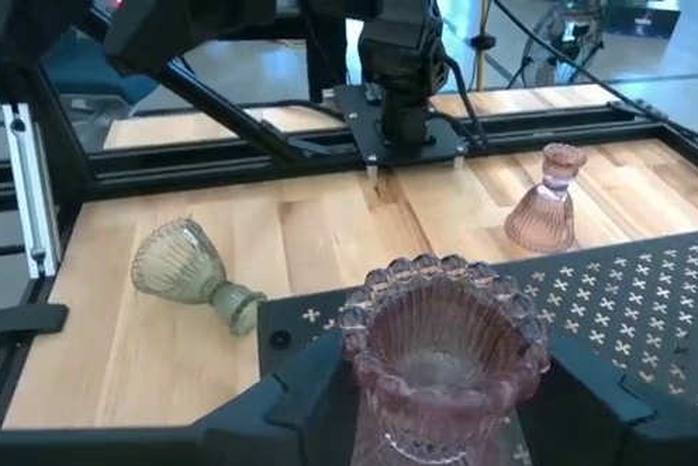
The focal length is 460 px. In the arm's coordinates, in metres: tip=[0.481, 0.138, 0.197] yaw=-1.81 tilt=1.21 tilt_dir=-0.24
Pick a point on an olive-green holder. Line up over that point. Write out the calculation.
Olive-green holder: pixel (190, 271)
Going straight down, the gripper lands at: (438, 332)
Offset right in the picture ≈ -0.167 m
Offset up in the picture ≈ 0.189 m
Picture right, in the arm's axes = (cos(yaw), sin(yaw)) = (cos(-1.81), sin(-1.81)) = (-0.237, -0.972)
Picture up, in the arm's axes = (-sin(yaw), cos(yaw)) = (0.972, -0.237)
Move = offset right × picture right + offset up × picture up = -0.167 × (-0.237, -0.972) + 0.189 × (0.972, -0.237) = (0.223, 0.118) m
Goal = tip + move = (0.481, 0.138) + (0.223, 0.118) = (0.704, 0.256) m
Length of the move = √(0.223² + 0.118²) = 0.252 m
Lined up already (within 0.02 m)? 0.252 ≥ 0.02, so no
